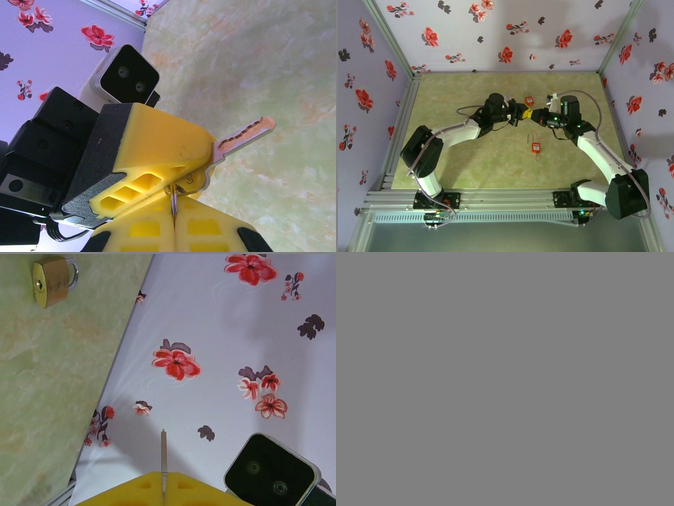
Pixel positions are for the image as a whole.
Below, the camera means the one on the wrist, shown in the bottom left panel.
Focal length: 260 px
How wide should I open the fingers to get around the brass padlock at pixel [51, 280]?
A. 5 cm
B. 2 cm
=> A
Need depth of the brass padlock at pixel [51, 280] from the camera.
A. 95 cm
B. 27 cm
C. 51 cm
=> B
